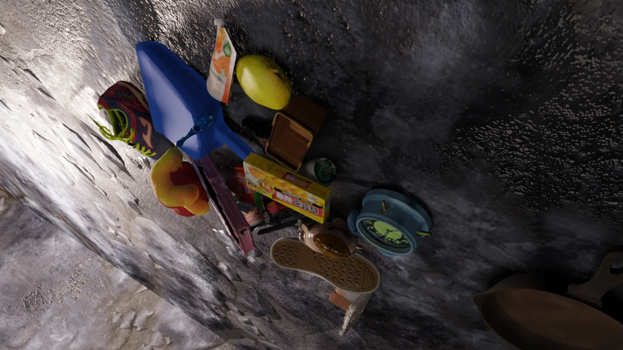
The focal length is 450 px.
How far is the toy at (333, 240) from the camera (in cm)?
80.5
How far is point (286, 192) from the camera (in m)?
0.722
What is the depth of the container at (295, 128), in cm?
67.1
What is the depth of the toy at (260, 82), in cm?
64.6
